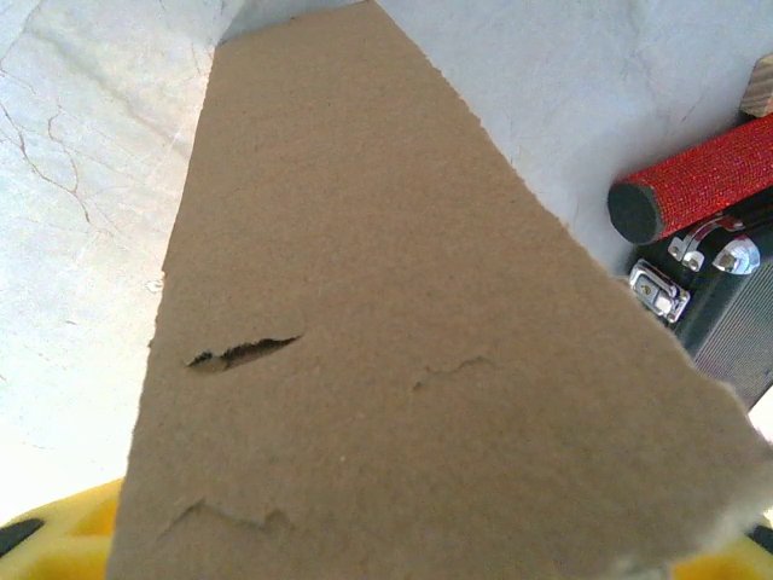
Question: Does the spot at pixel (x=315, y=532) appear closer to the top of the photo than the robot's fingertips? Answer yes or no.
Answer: No.

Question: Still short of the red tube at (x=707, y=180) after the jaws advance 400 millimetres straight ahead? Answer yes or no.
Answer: No.

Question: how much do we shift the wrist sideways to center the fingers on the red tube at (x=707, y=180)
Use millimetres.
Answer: 173 millimetres right, roughly.

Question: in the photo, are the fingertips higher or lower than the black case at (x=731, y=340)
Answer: In the photo, the fingertips appear lower than the black case at (x=731, y=340).

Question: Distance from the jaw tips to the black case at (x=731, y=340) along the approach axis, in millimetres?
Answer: Close to 204 millimetres.

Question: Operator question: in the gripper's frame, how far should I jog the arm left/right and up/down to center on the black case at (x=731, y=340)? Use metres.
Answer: Move the gripper 0.240 metres right and 0.098 metres down.

